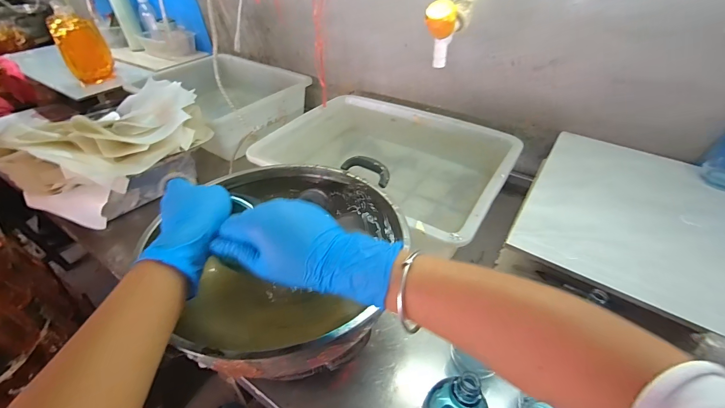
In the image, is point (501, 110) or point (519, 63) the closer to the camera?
point (519, 63)

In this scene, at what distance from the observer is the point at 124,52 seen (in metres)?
1.315

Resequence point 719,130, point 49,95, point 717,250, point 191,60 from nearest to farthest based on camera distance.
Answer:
point 719,130, point 717,250, point 191,60, point 49,95

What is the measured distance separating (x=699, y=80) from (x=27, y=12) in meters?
2.988

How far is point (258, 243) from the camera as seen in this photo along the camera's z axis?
0.873 feet

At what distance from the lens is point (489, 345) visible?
0.734ft

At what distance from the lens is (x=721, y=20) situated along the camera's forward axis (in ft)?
1.626

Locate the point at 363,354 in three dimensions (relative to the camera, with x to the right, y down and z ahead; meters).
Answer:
(0.002, 0.232, 0.505)

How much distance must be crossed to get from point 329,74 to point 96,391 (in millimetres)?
964

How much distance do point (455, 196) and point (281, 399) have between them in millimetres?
484

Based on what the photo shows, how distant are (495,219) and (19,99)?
5.773ft

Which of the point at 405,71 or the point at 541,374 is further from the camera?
the point at 405,71

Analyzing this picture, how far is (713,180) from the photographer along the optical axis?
0.594m

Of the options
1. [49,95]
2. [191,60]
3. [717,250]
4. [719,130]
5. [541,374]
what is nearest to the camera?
[541,374]

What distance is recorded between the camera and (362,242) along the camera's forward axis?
10.50 inches

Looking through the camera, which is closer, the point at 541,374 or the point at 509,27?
the point at 541,374

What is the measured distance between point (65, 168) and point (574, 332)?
2.502 ft

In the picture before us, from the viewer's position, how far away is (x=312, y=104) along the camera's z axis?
1.083 meters

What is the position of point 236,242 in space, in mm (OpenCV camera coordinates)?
(-108, 33, 282)

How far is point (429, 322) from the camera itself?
0.238 metres

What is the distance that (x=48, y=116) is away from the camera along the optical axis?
1.266 meters

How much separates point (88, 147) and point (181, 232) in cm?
51.3

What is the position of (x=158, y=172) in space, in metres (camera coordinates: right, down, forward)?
(-0.478, -0.073, 0.771)
